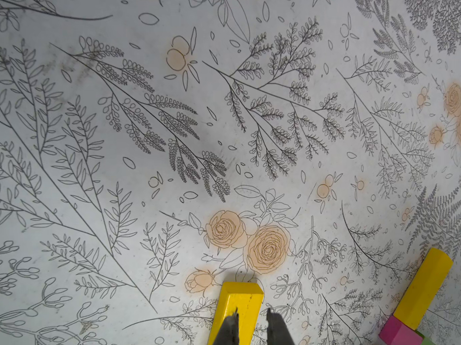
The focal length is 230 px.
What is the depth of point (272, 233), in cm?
18.0
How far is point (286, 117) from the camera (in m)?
0.164
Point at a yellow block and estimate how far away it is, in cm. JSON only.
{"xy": [424, 285], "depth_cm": 26.2}
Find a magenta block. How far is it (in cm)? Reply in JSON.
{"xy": [398, 336], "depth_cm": 26.1}
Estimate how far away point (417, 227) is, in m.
0.255
